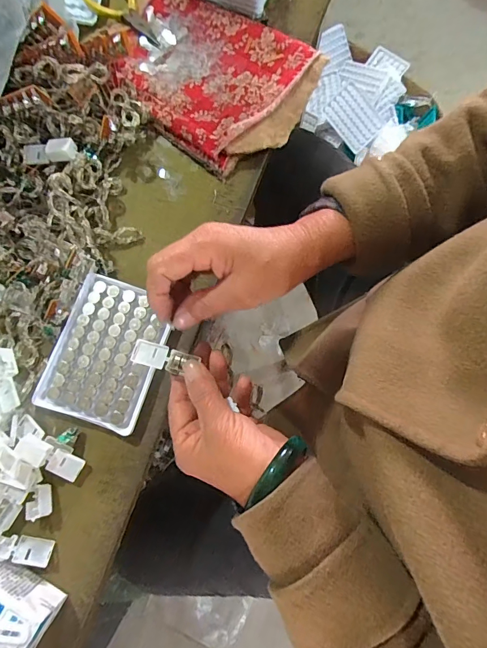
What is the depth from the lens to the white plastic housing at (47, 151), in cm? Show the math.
Edges: (22, 154), (77, 148)
Physical size across the view: about 5.3 cm
Apparent size = sqrt((77 - 22)^2 + (154 - 148)^2) = 55 px
Focal length: about 380 px
Distance from the camera = focal length * physical size / apparent size = 380 * 5.3 / 55 = 36.6 cm
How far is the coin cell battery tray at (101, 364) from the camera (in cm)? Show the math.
Edges: (129, 284), (79, 420)
Physical size across the view: about 13.2 cm
Apparent size = sqrt((129 - 79)^2 + (420 - 284)^2) = 145 px
Distance from the camera = focal length * physical size / apparent size = 380 * 13.2 / 145 = 34.6 cm
